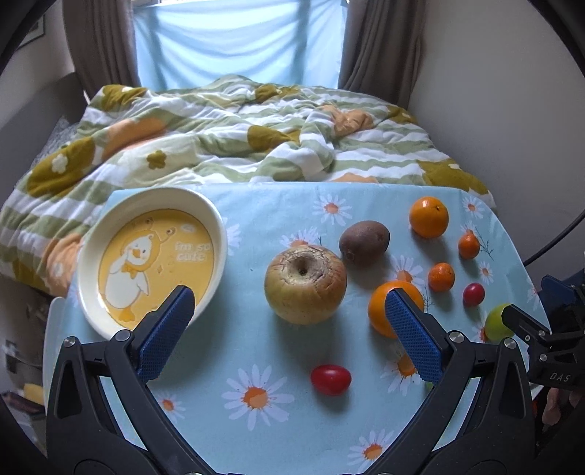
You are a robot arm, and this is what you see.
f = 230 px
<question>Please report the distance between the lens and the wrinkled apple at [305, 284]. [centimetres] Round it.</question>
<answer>17 centimetres.</answer>
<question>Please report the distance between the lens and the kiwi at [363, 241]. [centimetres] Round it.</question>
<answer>23 centimetres.</answer>
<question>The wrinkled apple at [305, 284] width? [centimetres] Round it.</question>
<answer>7 centimetres.</answer>
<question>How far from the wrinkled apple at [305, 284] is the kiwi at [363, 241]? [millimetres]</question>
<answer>94 millimetres.</answer>
